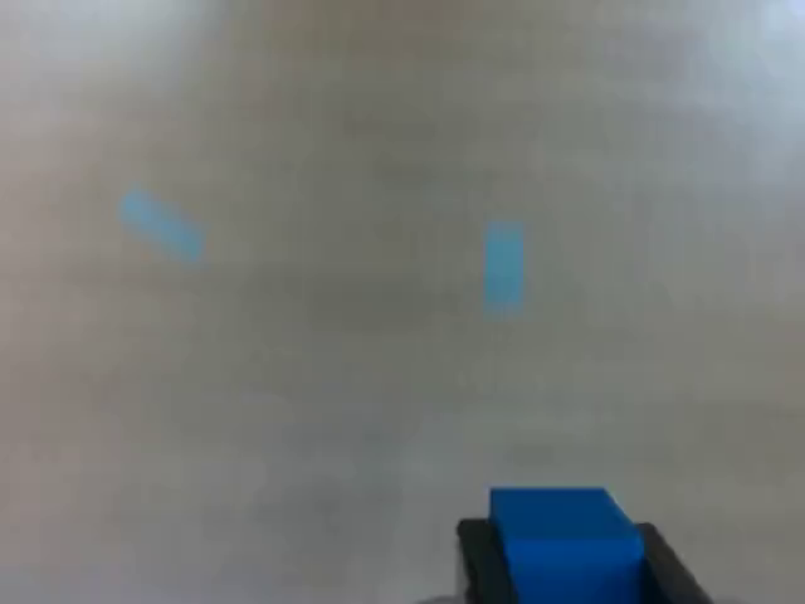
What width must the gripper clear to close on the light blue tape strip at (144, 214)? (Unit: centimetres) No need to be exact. around 1 cm
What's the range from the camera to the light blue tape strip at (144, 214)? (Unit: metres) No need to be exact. around 0.21 m
